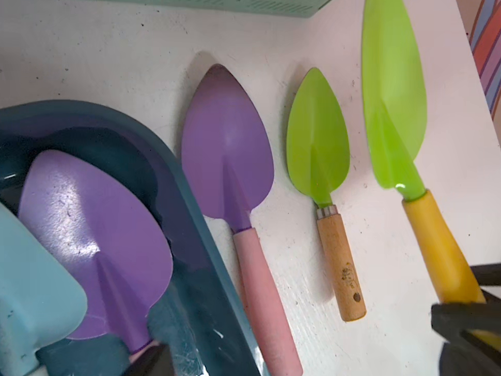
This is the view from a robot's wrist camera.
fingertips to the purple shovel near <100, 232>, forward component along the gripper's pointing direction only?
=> 10.3 cm.
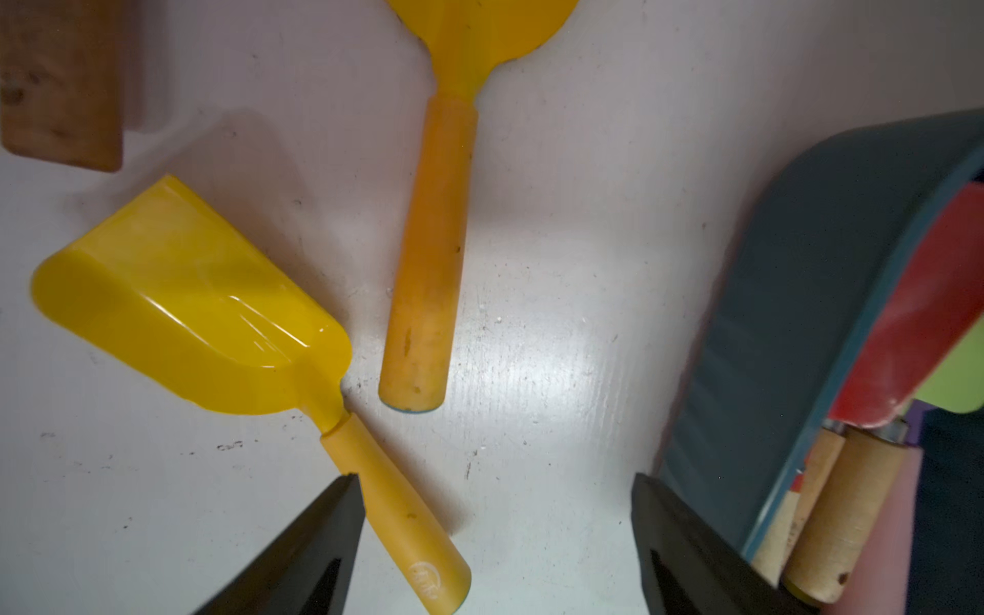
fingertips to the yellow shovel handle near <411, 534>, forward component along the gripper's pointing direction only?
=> 3.3 cm.
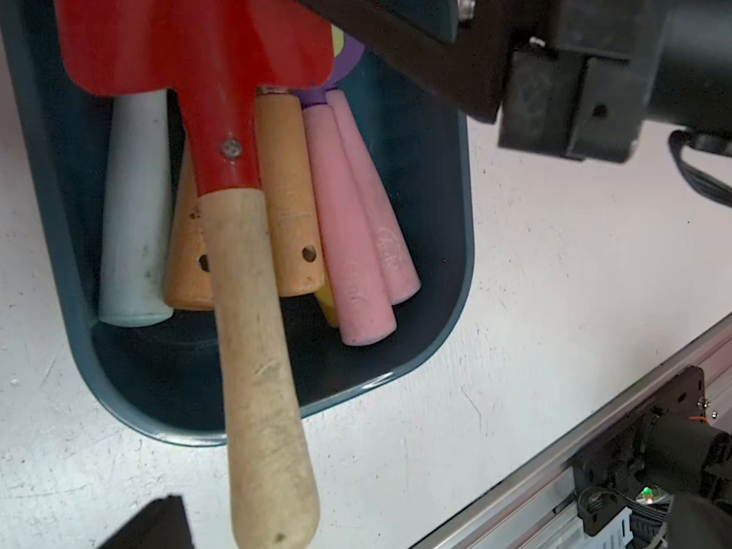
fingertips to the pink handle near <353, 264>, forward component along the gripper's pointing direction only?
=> 13.2 cm.
